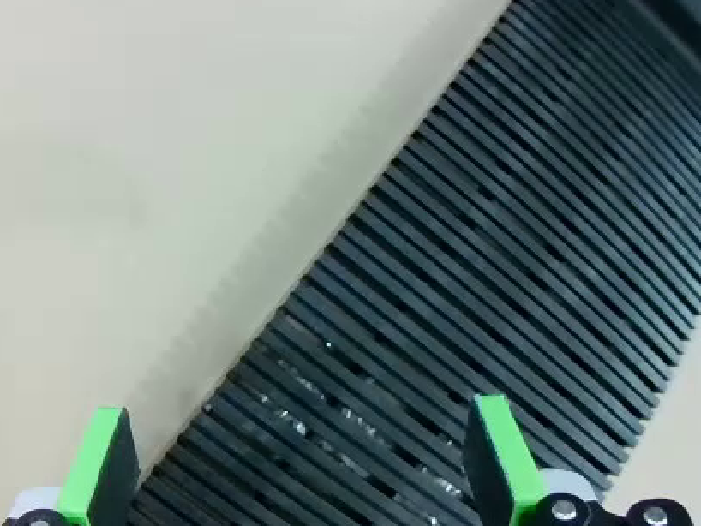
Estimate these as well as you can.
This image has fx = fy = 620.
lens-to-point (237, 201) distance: 0.25 metres
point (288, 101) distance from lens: 0.26 metres
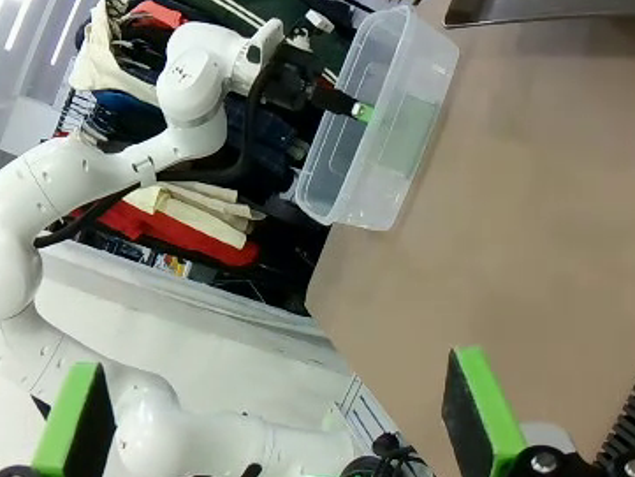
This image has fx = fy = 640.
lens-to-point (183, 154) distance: 0.83 metres
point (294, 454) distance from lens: 0.79 metres
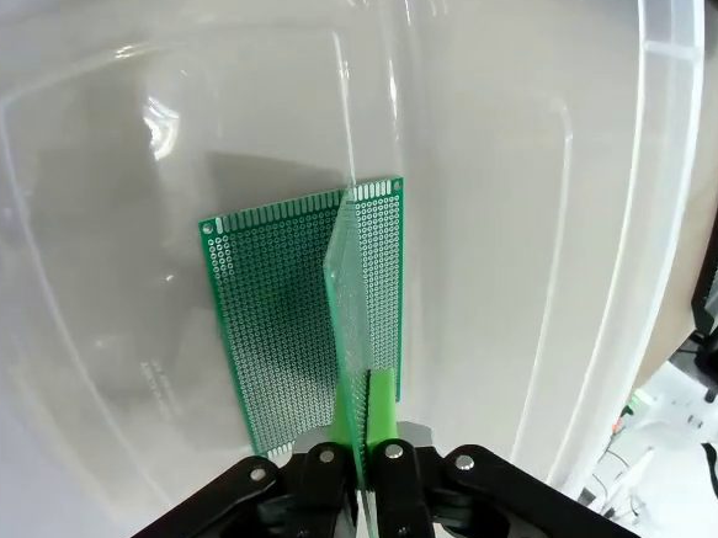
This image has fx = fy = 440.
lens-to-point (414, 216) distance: 0.18 metres
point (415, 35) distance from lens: 0.14 metres
